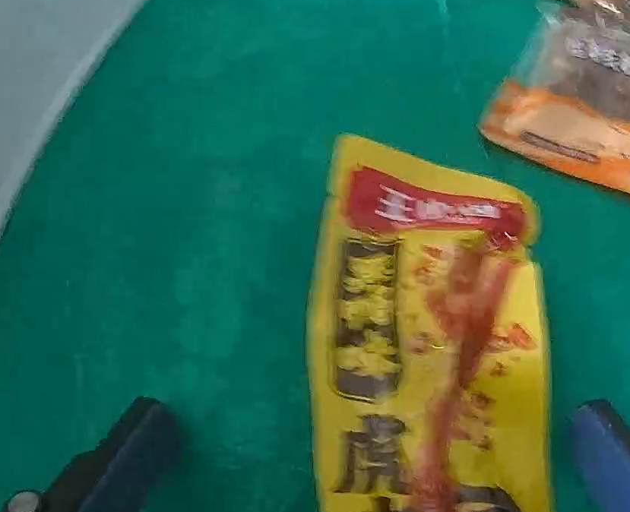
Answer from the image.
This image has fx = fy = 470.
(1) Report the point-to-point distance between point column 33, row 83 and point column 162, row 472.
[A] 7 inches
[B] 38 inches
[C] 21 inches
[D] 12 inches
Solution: A
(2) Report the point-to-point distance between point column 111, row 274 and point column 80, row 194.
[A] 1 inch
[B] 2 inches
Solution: B
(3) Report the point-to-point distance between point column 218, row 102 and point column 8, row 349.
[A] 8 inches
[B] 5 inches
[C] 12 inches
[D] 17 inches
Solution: B
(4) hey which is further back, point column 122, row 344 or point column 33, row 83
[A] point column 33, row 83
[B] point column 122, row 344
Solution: A
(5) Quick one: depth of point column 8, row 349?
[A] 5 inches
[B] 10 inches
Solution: A
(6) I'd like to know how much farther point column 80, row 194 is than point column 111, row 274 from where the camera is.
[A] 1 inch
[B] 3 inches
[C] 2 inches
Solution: A
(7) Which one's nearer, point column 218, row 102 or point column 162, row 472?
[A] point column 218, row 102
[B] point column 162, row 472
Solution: B
